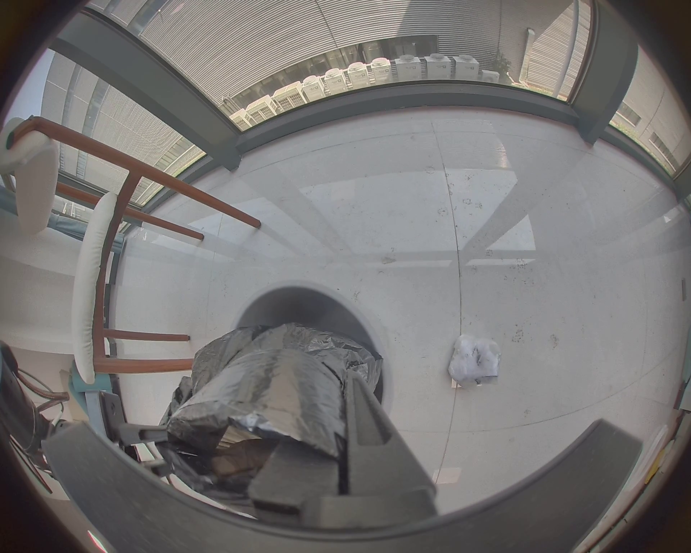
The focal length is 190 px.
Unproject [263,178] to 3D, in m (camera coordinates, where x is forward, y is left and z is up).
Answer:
(0.623, 0.300, 0.373)

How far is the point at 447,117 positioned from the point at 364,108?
274 mm

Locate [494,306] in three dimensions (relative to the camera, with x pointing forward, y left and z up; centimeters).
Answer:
(33.6, -32.8, -6.4)

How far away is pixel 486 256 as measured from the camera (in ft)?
1.169

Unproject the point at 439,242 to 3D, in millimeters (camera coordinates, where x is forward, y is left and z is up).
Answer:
(396, -220, 79)

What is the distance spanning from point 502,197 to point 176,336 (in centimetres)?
117.5

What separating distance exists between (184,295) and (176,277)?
14.9cm

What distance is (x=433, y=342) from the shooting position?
1.212ft

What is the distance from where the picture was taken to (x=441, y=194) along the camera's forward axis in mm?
409

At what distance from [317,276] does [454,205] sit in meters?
0.386

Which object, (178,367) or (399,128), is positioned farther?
(399,128)

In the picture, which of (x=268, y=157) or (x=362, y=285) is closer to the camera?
(x=362, y=285)

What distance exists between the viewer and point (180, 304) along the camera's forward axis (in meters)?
0.691

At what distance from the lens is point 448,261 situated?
0.383 m

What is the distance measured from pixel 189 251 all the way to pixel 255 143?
1.887 ft

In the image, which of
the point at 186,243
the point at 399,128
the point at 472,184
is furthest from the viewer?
the point at 186,243

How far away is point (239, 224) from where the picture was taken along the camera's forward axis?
2.038ft

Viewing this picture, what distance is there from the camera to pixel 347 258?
46.1 centimetres

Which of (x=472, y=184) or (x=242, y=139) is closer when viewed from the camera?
(x=472, y=184)

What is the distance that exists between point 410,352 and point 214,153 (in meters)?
0.976

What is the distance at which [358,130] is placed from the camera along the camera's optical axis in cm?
52.1

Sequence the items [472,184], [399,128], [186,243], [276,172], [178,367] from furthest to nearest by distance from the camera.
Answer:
[186,243]
[276,172]
[399,128]
[472,184]
[178,367]

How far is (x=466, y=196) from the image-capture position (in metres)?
0.388
